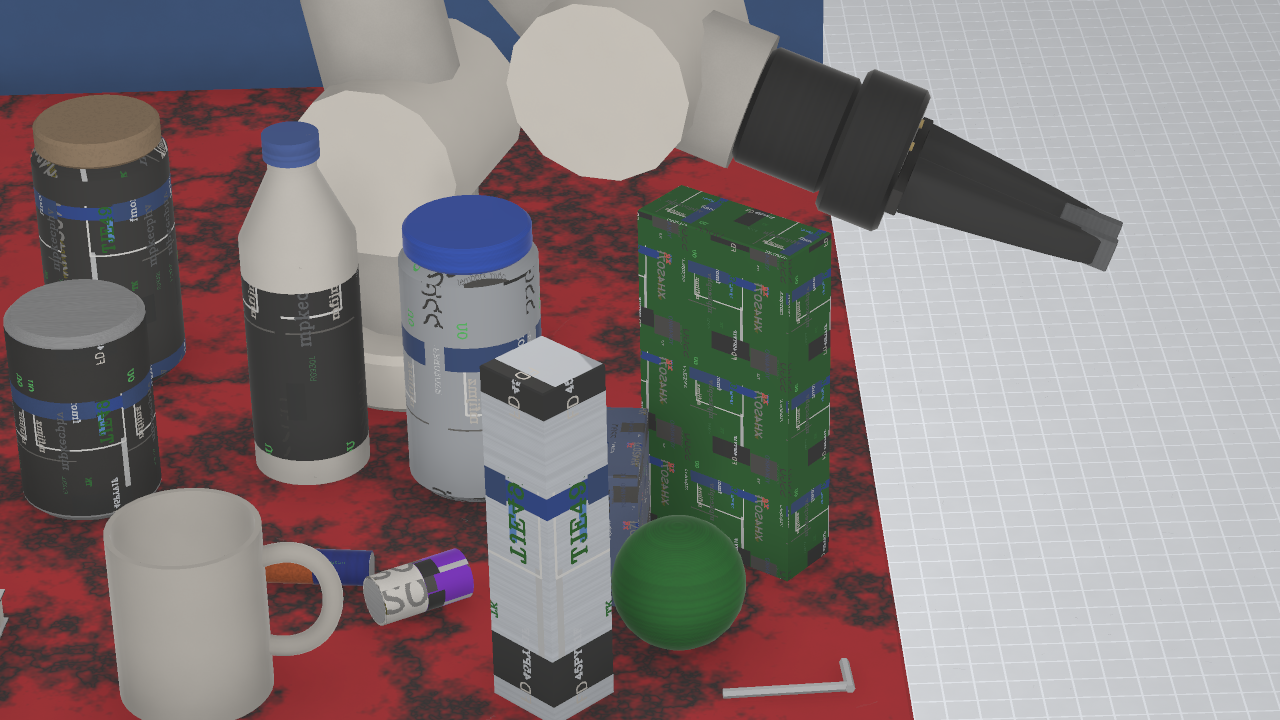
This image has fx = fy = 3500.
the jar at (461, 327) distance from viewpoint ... 1.81 m.
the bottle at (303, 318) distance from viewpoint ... 1.84 m.
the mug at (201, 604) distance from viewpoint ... 1.65 m.
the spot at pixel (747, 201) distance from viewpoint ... 2.18 m.
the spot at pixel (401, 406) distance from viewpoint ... 1.95 m.
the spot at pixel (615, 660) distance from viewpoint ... 1.73 m.
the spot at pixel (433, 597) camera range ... 1.76 m.
